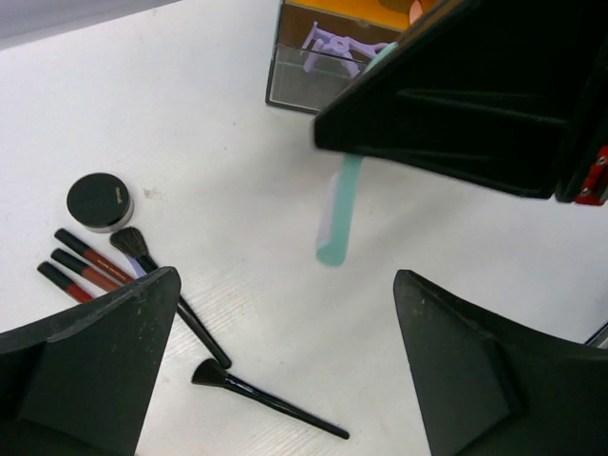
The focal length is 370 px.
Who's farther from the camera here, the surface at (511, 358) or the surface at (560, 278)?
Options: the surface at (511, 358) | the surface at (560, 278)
the surface at (560, 278)
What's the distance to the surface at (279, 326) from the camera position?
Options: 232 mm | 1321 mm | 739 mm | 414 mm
414 mm
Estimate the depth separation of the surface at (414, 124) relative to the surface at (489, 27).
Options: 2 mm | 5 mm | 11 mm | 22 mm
22 mm
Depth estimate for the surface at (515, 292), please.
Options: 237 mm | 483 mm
483 mm
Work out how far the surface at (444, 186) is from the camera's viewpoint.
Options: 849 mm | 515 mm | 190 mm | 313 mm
515 mm
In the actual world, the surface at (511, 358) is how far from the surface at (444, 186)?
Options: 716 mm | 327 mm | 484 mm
484 mm
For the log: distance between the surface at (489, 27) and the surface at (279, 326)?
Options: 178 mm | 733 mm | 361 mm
361 mm
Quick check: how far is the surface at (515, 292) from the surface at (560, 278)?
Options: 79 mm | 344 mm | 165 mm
79 mm
